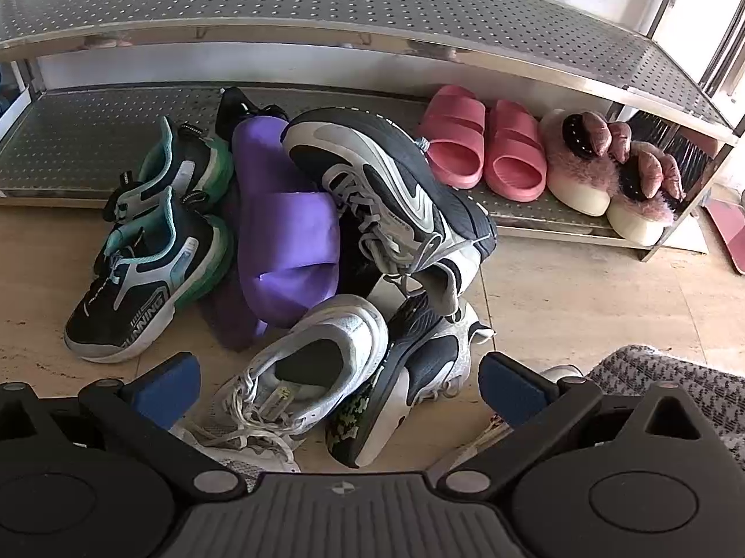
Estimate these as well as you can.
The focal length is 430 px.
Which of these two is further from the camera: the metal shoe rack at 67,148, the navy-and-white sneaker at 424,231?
The metal shoe rack.
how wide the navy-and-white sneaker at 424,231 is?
9.4 cm.
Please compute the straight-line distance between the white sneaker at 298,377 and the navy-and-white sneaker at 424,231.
17.9 cm.
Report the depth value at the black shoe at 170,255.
40.8 cm.
